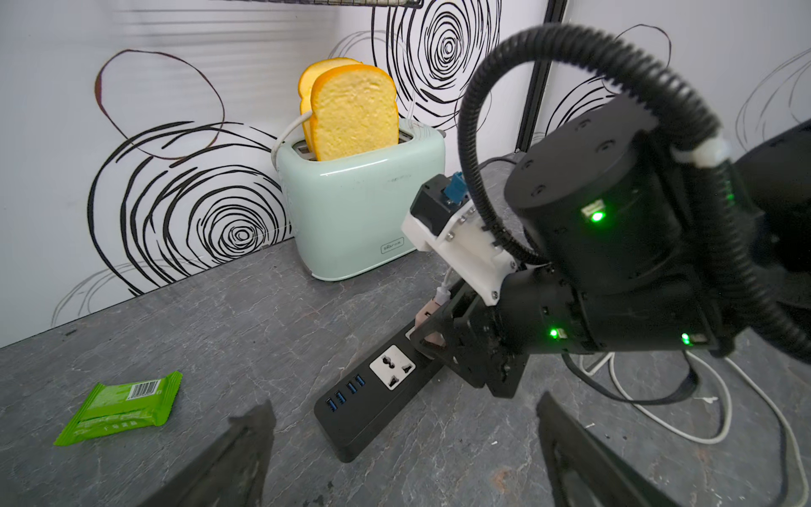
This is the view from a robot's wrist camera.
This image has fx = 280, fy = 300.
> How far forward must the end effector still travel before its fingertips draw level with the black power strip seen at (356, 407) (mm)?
105
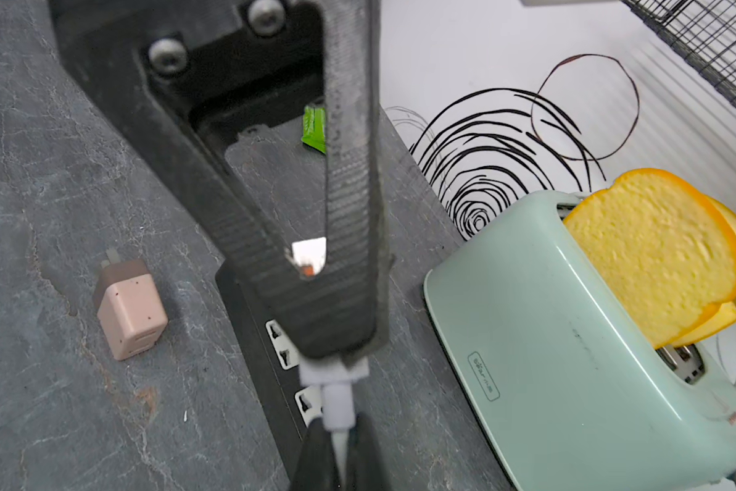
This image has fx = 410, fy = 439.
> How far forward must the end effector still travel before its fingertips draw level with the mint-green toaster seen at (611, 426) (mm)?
134
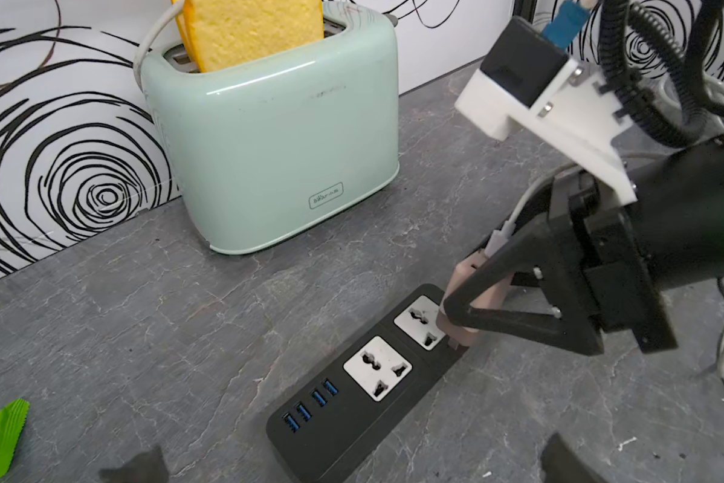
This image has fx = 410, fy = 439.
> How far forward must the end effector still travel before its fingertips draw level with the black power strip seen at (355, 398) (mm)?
124
